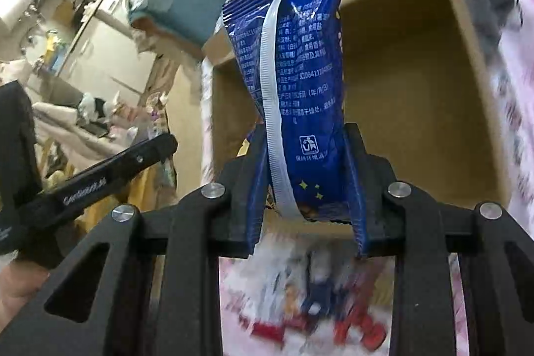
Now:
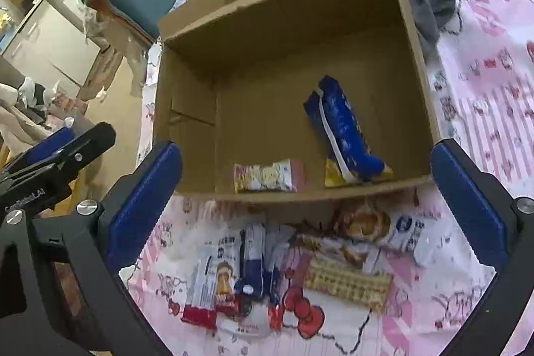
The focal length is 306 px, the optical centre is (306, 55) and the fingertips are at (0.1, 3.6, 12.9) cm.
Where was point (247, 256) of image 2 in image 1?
[313, 276]
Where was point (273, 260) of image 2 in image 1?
[340, 279]
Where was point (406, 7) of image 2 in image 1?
[461, 11]
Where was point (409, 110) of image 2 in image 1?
[472, 123]
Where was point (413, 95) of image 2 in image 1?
[473, 107]
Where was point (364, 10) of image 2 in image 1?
[418, 14]
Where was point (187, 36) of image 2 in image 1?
[234, 61]
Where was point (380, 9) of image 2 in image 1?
[435, 12]
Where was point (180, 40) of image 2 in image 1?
[227, 65]
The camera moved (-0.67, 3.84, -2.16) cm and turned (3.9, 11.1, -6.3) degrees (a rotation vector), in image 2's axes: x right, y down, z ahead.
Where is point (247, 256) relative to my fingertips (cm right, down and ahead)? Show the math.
Match in image 1: (313, 276)
Lens distortion: too large to triangulate
Depth ≈ 24.3 cm
Right of the camera ≈ -5.6 cm
Down from the camera ≈ 19.2 cm
Offset = (right, down, depth) − fingertips = (-5.6, 19.2, 24.3) − (0.1, 3.6, 12.9) = (-5.7, 15.6, 11.4) cm
Between the fingers? no
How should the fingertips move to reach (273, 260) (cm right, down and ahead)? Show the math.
Match in image 1: (340, 279)
Lens distortion: too large to triangulate
Depth ≈ 24.9 cm
Right of the camera ≈ -3.2 cm
Down from the camera ≈ 20.0 cm
Offset = (right, down, depth) − fingertips = (-3.2, 20.0, 24.9) − (0.1, 3.6, 12.9) = (-3.3, 16.4, 12.0) cm
Between the fingers? no
